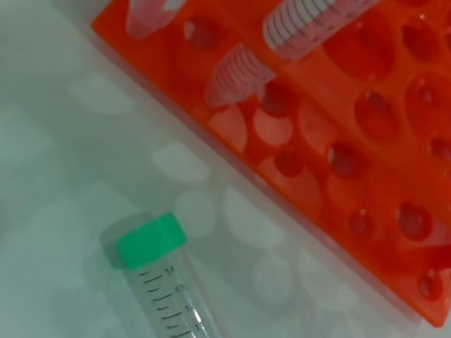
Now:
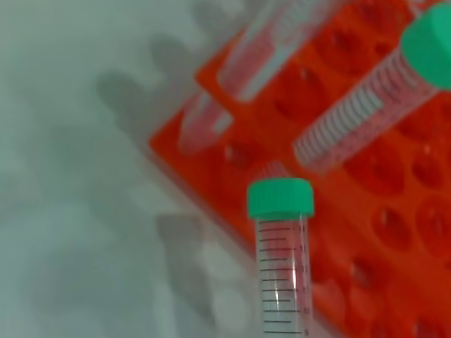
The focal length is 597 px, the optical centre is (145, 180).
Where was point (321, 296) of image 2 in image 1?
[294, 188]
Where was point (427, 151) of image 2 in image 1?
[423, 20]
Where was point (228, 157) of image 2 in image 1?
[189, 37]
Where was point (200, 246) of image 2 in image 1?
[161, 144]
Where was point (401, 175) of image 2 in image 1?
[390, 50]
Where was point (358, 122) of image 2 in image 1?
out of view
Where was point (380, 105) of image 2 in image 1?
out of view
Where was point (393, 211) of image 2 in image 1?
[379, 95]
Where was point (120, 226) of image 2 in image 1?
[65, 130]
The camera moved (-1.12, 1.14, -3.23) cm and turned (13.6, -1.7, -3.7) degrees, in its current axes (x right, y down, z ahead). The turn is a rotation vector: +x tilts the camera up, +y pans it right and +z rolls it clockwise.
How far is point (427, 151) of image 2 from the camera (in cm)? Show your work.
Same point in image 1: (423, 20)
Lens distortion: small
With the camera's turn undone = (423, 20) rotated by (-13.6, 1.7, 3.7) degrees = (441, 182)
Disparity in y = 182 - 151 = 31 px
Pixels from centre = 182 - 180 = 2 px
Depth = (focal length × move down - pixels from centre × move ahead) / disparity = (597 × 1.14 - 2 × (-3.23)) / 31 = (680.58 - (-6.46)) / 31 = 687.04 / 31 = 22.2 cm
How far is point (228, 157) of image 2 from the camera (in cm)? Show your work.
Same point in image 1: (189, 37)
Lens distortion: small
With the camera's turn undone = (189, 37) rotated by (-13.6, 1.7, 3.7) degrees = (210, 185)
Disparity in y = 185 - 157 = 28 px
Pixels from centre = 185 - 180 = 5 px
Depth = (focal length × move down - pixels from centre × move ahead) / disparity = (597 × 1.14 - 5 × (-3.23)) / 28 = (680.58 - (-16.15)) / 28 = 696.73 / 28 = 24.9 cm
